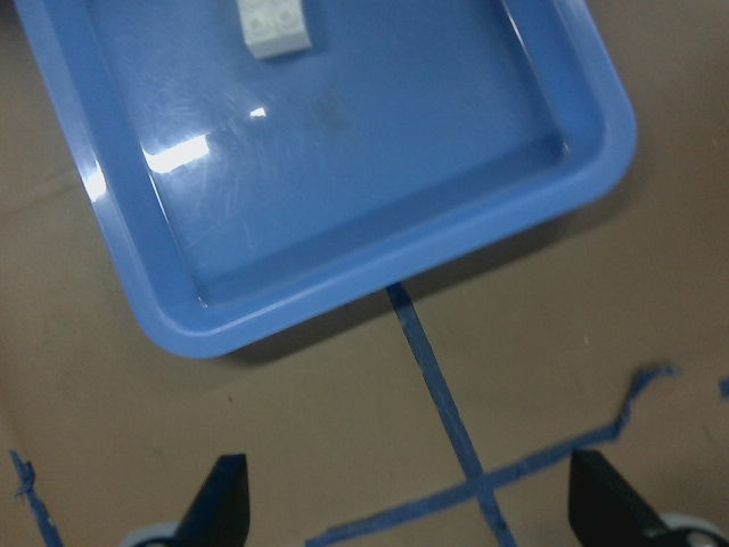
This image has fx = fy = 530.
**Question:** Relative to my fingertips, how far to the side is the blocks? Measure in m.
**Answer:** Taken left-right from the claw, the blocks is located 0.061 m left.

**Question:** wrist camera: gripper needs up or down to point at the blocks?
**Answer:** The gripper, to aim squarely at the blocks, must move in the image up.

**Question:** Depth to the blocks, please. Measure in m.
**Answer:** The blocks appears at a camera distance of 0.276 m.

